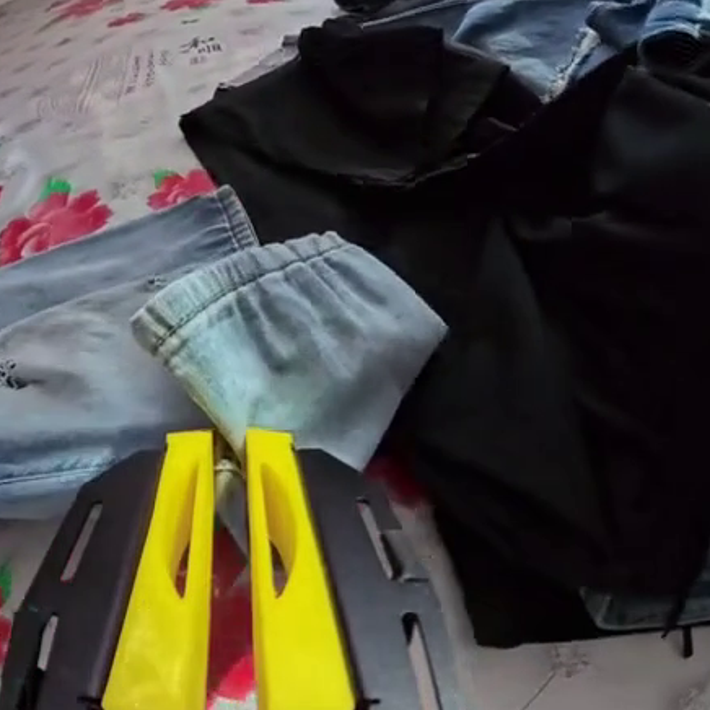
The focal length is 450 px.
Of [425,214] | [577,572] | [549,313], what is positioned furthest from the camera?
[425,214]

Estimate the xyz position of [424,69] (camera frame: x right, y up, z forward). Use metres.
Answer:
(0.088, 0.297, 0.450)

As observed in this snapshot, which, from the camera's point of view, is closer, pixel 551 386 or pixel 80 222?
pixel 551 386

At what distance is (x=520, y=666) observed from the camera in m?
0.24

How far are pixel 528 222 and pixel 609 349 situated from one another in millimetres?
111

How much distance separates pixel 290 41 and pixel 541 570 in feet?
2.48

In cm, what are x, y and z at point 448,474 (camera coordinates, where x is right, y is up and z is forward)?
(5.8, -6.8, 27.1)

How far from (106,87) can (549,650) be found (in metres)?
0.92

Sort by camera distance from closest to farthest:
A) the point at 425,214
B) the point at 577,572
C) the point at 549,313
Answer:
the point at 577,572, the point at 549,313, the point at 425,214

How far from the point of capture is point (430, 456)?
28.3 cm

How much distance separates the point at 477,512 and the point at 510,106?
0.35 meters

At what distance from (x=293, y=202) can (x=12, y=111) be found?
2.172 ft

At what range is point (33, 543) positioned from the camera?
25.9 cm

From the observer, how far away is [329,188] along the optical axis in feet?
1.49

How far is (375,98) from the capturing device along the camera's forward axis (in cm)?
47.7

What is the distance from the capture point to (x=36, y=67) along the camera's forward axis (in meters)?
0.75

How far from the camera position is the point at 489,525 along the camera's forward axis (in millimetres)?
248

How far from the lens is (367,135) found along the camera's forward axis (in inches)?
18.79

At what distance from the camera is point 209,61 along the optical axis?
661 millimetres

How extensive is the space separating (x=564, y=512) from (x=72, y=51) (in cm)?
115.9

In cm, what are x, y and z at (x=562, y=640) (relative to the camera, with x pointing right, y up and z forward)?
(14.5, -16.8, 24.8)

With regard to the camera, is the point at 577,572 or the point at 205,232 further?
the point at 205,232

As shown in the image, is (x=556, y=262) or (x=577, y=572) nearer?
(x=577, y=572)
